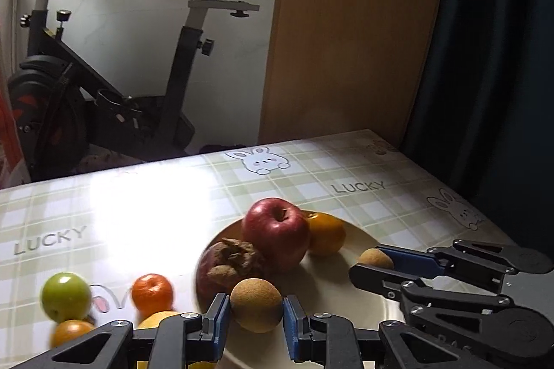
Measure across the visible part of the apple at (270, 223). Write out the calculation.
Physical size ≈ 6.3 cm
Edge pixels: (253, 204), (302, 257)
Size in the image = √((302 − 253)² + (257 − 204)²) = 72 px
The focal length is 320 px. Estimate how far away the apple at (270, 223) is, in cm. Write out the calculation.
Depth = focal length × physical size / size in the image = 320 × 6.3 / 72 = 28.0 cm
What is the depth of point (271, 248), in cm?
26.0
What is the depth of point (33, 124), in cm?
93.8
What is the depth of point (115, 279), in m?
0.272
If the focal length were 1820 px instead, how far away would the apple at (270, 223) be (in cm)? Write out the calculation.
Depth = focal length × physical size / size in the image = 1820 × 6.3 / 72 = 159.2 cm
